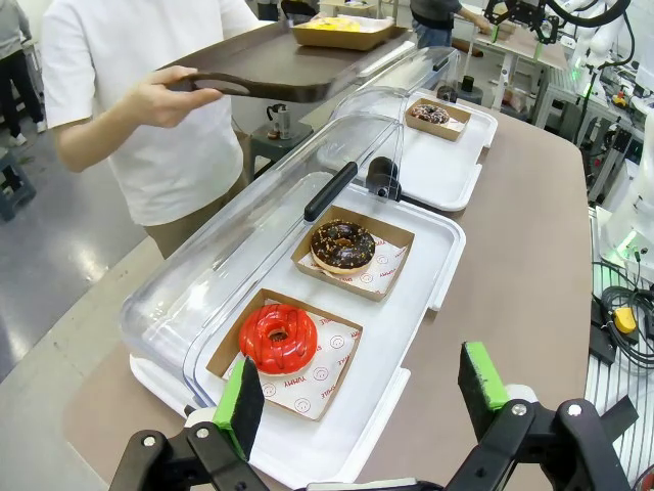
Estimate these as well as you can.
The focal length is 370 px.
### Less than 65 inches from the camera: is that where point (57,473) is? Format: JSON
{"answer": true}

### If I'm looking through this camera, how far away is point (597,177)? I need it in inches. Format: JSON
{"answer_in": 77.0}

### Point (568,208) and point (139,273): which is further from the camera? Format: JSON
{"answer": "point (139,273)"}

